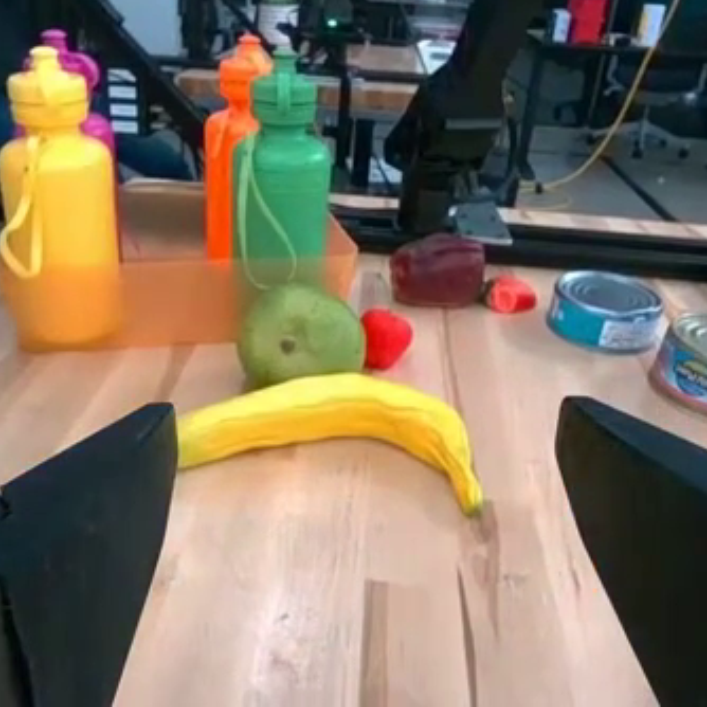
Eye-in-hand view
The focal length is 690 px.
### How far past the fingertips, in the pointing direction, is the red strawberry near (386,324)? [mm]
356 millimetres.

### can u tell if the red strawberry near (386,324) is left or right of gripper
Right.

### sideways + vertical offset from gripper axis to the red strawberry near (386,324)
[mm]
36 millimetres right and 118 millimetres down.

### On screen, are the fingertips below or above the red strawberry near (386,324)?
Below.

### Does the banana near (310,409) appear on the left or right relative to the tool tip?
Left.

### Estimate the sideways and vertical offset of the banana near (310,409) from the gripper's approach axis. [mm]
16 millimetres left and 130 millimetres down.

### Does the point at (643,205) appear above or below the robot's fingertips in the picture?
Above.

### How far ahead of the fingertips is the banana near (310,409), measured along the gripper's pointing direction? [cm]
25.3 centimetres.

